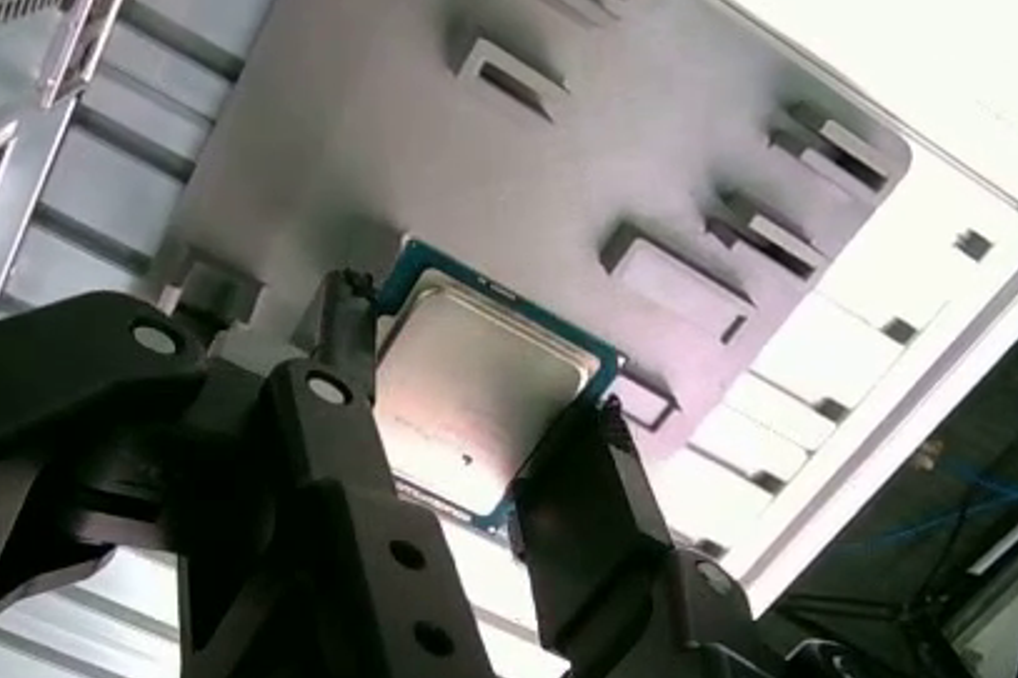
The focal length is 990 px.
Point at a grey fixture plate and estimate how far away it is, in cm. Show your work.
Pixel: (641, 116)
Edges: (260, 35), (797, 303)
Span in pixels = √((797 − 260)² + (303 − 35)²) = 600 px
Physical span ≈ 21.6 cm
Distance from the camera = focal length × physical span ÷ span in pixels = 990 × 21.6 ÷ 600 = 35.6 cm
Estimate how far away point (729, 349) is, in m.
0.379
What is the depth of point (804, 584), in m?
1.506
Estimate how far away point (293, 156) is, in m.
0.344
